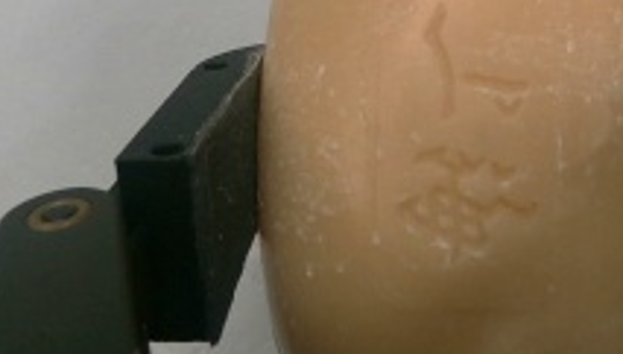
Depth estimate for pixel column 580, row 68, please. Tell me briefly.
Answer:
0.079m from the camera.
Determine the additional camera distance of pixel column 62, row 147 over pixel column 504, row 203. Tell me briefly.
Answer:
Around 0.096m deeper.
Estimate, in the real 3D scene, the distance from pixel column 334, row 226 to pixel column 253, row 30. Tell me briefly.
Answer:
Roughly 0.100m in a straight line.
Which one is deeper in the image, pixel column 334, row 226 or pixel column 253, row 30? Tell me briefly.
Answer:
Pixel column 253, row 30 lies farther out.
